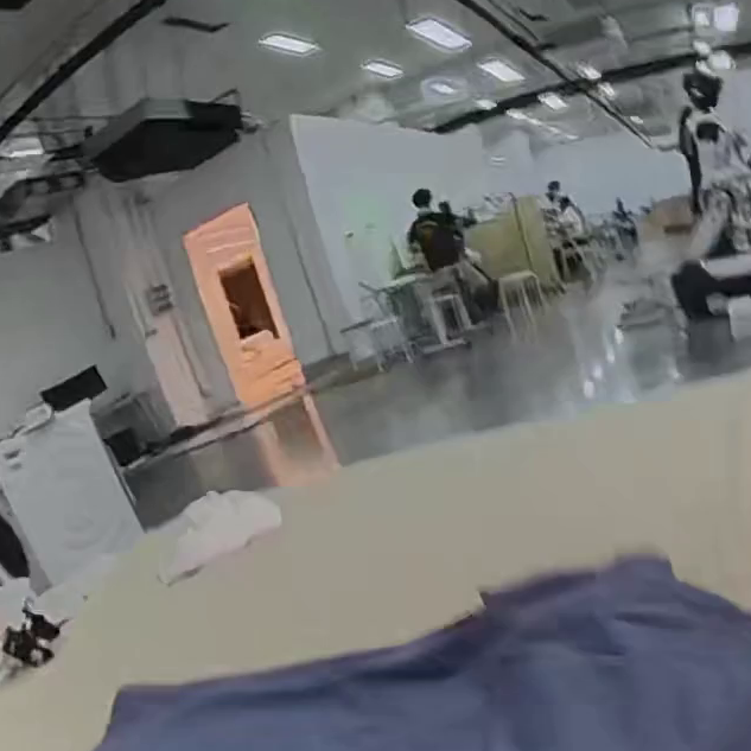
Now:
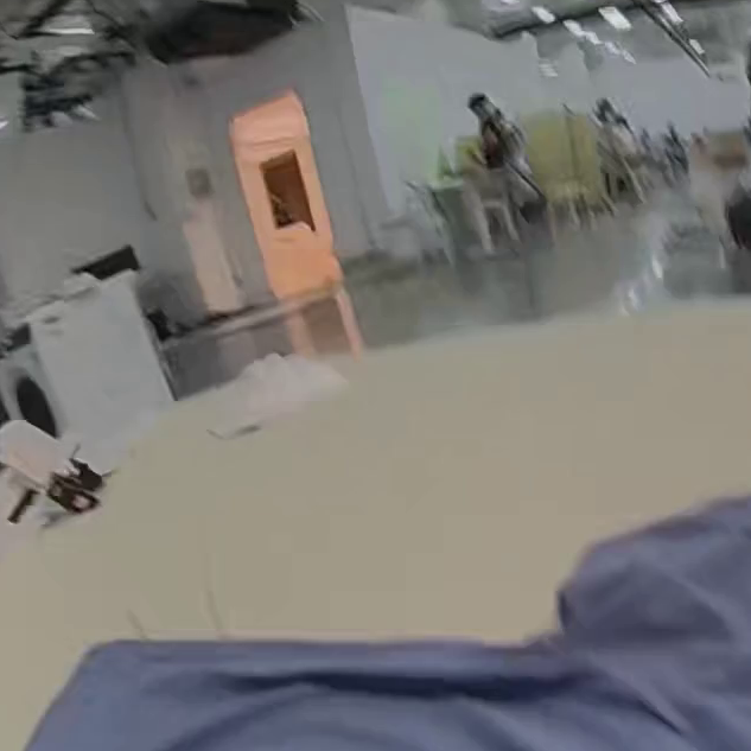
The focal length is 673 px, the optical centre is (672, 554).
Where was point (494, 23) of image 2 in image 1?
[435, 117]
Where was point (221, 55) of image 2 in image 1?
[170, 171]
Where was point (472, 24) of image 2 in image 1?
[414, 120]
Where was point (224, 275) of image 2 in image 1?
[190, 389]
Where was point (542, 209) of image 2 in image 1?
[496, 297]
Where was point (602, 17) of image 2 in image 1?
[540, 101]
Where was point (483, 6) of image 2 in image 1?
[424, 101]
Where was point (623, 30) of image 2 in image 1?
[562, 112]
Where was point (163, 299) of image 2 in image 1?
[131, 417]
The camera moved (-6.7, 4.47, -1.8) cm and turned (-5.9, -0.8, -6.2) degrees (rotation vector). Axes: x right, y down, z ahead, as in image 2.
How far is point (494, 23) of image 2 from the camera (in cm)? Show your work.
Same point in image 1: (435, 117)
Lens distortion: too large to triangulate
Estimated depth: about 547.3 cm
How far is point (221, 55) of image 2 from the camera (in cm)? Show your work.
Same point in image 1: (170, 171)
Lens distortion: too large to triangulate
Estimated depth: about 471.3 cm
